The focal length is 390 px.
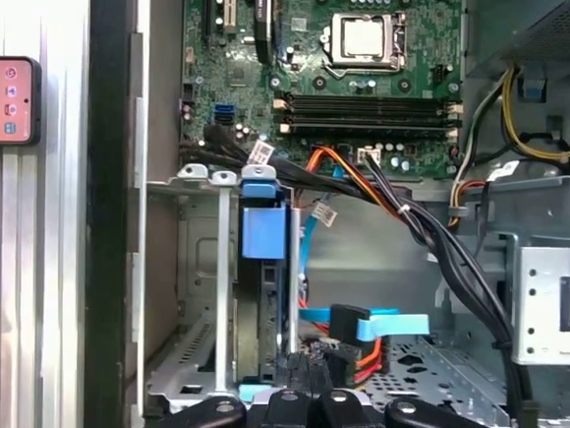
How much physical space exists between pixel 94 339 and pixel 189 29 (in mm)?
272

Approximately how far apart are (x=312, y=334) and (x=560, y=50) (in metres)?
0.301

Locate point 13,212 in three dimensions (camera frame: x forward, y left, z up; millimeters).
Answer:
(357, 253, 2)

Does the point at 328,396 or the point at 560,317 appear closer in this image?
the point at 328,396

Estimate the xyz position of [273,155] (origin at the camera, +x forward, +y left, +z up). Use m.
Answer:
(0.273, 0.008, 0.041)

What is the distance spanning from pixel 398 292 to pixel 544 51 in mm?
227

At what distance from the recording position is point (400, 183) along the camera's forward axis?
35.3 cm

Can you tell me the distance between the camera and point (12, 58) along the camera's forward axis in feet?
1.121

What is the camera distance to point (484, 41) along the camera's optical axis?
32.1 centimetres

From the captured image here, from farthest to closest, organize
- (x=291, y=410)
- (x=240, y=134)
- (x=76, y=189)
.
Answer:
(x=76, y=189) > (x=240, y=134) > (x=291, y=410)

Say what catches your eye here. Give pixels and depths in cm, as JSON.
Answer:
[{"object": "phone", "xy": [3, 100], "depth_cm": 34.2}]

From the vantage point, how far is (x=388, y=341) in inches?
8.10

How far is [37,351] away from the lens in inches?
14.15

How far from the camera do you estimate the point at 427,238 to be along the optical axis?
280 mm

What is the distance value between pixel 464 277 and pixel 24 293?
37.7 cm

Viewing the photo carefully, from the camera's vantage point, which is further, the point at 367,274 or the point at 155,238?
the point at 367,274

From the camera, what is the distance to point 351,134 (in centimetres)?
33.1

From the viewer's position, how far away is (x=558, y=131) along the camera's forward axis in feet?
1.148
